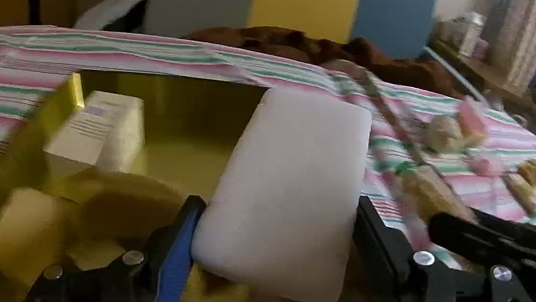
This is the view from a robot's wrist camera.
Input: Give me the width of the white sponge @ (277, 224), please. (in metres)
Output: That'd be about 0.057 metres.
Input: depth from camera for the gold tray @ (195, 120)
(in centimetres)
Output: It's roughly 31.9 centimetres from the lens.
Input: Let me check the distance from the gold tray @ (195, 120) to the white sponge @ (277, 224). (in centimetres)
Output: About 23.6 centimetres, straight-line.
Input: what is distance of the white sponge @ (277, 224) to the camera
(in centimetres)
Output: About 10.5 centimetres from the camera.
